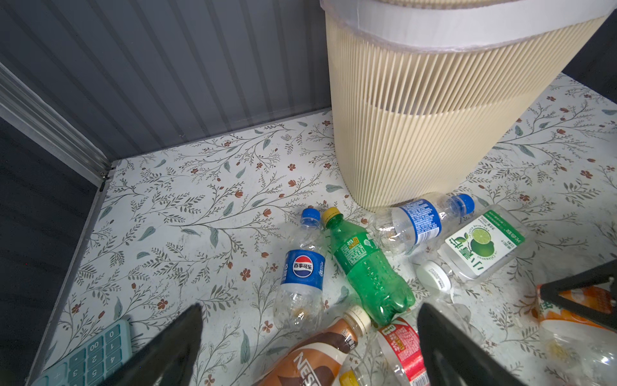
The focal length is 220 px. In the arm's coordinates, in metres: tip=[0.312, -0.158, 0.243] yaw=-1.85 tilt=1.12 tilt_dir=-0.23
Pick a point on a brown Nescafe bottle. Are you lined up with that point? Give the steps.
Brown Nescafe bottle: at (311, 363)
Spot straight below the gripper: (322, 349)
Error right in the picture ≈ -0.011 m
Error up in the picture ≈ -0.012 m
Picture right, in the arm's axes = (cos(yaw), sin(yaw)) = (cos(-1.85), sin(-1.85)) = (-0.276, -0.961)
Picture up, in the arm's axes = (-sin(yaw), cos(yaw)) = (0.961, -0.276)
Move = error right × picture right + error up × picture up = -0.011 × (-0.276, -0.961) + (-0.012) × (0.961, -0.276) = (-0.008, 0.014) m
Target = tip + move = (0.312, -0.158) + (-0.008, 0.014) = (0.304, -0.144) m
Distance to move = √((-0.008)² + 0.014²) = 0.016 m
Lined up (within 0.02 m)? 0.016 < 0.02, so yes
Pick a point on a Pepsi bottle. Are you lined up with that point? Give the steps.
Pepsi bottle: at (299, 308)
Spot straight below the gripper: (322, 349)
Error right in the picture ≈ -0.025 m
Error up in the picture ≈ 0.037 m
Picture right, in the arm's axes = (cos(yaw), sin(yaw)) = (cos(-1.85), sin(-1.85)) = (-0.276, -0.961)
Picture up, in the arm's axes = (-sin(yaw), cos(yaw)) = (0.961, -0.276)
Move = error right × picture right + error up × picture up = -0.025 × (-0.276, -0.961) + 0.037 × (0.961, -0.276) = (0.042, 0.014) m
Target = tip + move = (0.312, -0.158) + (0.042, 0.014) = (0.354, -0.144) m
Distance to move = √(0.042² + 0.014²) = 0.044 m
Lined up (within 0.02 m)? 0.044 ≥ 0.02, so no
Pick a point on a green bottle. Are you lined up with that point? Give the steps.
Green bottle: at (384, 291)
Spot straight below the gripper: (322, 349)
Error right in the picture ≈ 0.077 m
Error up in the picture ≈ 0.052 m
Picture right, in the arm's axes = (cos(yaw), sin(yaw)) = (cos(-1.85), sin(-1.85)) = (-0.276, -0.961)
Picture up, in the arm's axes = (-sin(yaw), cos(yaw)) = (0.961, -0.276)
Move = error right × picture right + error up × picture up = 0.077 × (-0.276, -0.961) + 0.052 × (0.961, -0.276) = (0.029, -0.088) m
Target = tip + move = (0.312, -0.158) + (0.029, -0.088) = (0.341, -0.246) m
Distance to move = √(0.029² + (-0.088)²) = 0.093 m
Lined up (within 0.02 m)? 0.093 ≥ 0.02, so no
